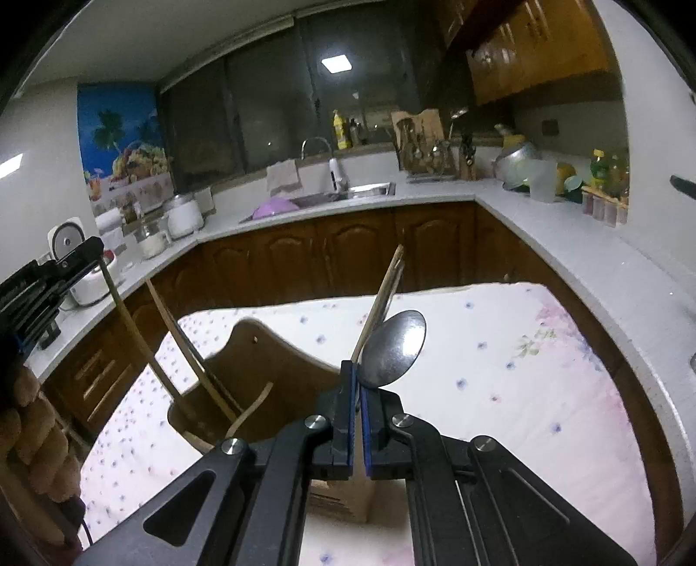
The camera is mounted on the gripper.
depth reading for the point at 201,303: 133cm.
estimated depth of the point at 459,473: 6cm.
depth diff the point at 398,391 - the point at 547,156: -70cm.
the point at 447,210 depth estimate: 106cm.
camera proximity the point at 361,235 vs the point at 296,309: The point at 296,309.
